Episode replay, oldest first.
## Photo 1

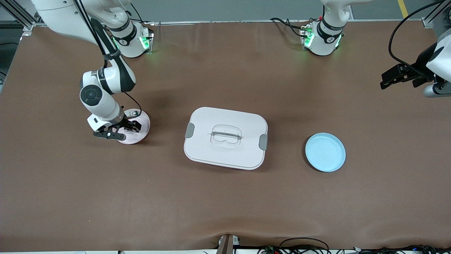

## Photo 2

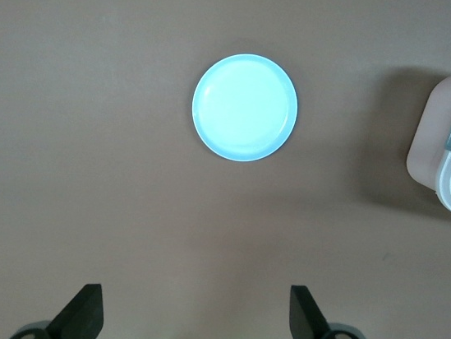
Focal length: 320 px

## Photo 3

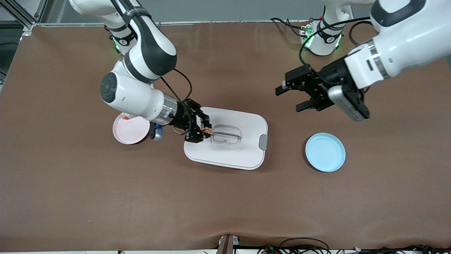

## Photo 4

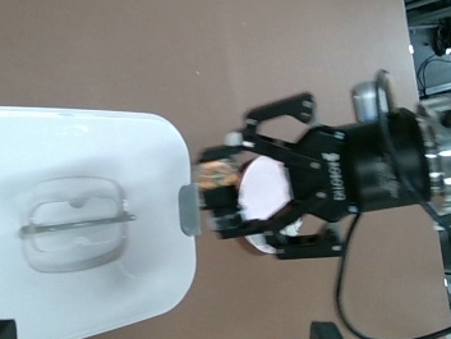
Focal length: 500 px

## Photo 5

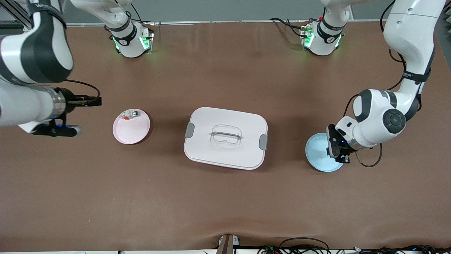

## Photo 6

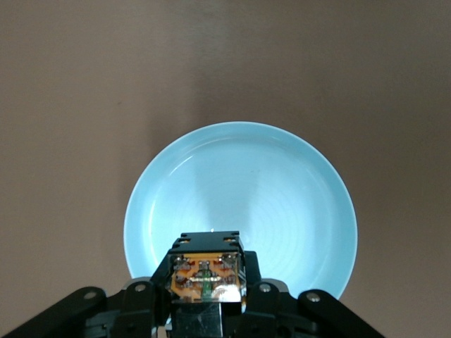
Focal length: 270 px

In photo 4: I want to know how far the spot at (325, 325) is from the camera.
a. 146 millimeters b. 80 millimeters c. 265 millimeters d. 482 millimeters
a
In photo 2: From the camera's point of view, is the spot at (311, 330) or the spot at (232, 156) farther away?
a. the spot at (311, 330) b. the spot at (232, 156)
b
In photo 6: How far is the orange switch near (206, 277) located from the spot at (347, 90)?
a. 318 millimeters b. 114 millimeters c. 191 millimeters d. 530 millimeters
c
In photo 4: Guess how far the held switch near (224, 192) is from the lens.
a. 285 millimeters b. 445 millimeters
b
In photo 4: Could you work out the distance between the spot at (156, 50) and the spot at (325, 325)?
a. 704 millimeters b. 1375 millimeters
a
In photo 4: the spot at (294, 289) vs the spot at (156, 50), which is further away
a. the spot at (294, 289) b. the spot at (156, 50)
a
